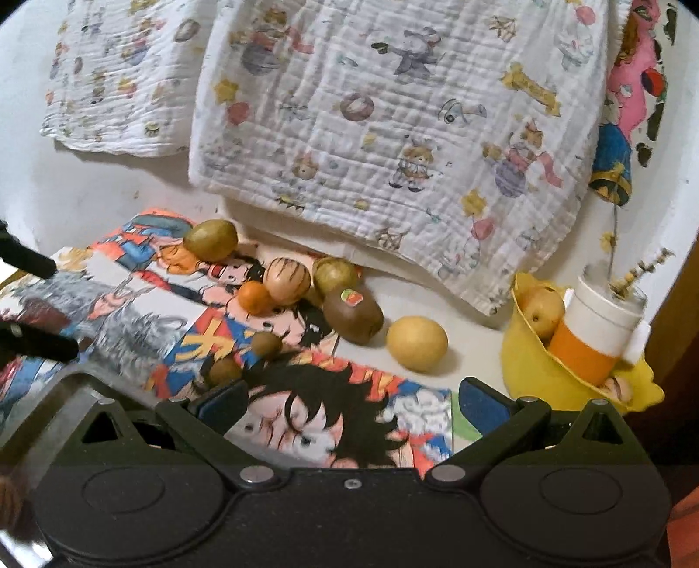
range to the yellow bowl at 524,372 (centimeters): 28.6
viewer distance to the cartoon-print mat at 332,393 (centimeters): 28.0
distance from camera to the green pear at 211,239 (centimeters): 37.3
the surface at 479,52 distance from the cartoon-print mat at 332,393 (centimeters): 37.1
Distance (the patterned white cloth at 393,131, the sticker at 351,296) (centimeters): 18.4
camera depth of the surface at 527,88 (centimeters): 24.7
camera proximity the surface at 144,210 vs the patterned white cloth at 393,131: patterned white cloth at 393,131
